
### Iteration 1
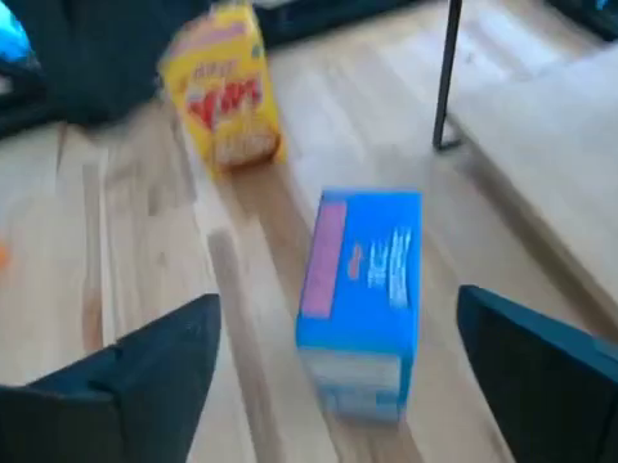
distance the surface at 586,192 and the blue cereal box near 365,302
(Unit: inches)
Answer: 7.4

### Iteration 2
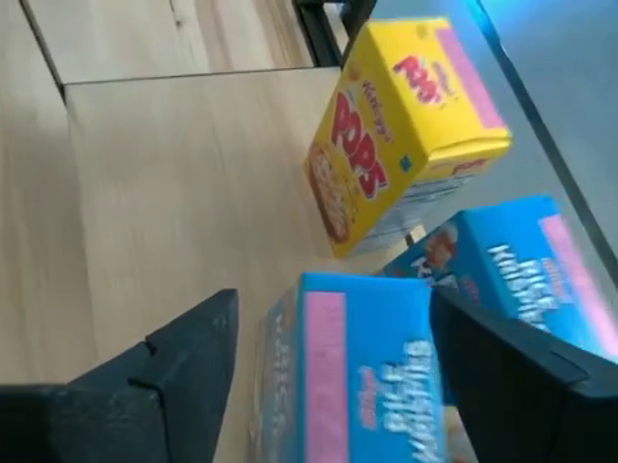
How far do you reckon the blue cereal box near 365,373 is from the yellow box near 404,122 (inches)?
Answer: 4.0
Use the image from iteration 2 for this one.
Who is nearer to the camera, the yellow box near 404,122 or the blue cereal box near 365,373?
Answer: blue cereal box
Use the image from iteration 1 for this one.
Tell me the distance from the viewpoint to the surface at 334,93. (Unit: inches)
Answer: 16.4
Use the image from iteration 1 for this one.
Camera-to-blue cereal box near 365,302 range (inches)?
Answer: 6.0
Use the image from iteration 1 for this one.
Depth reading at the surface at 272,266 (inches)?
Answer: 12.2
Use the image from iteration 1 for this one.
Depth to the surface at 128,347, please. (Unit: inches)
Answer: 2.7
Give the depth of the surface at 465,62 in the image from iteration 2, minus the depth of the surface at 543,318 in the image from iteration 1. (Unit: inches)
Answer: 4.0
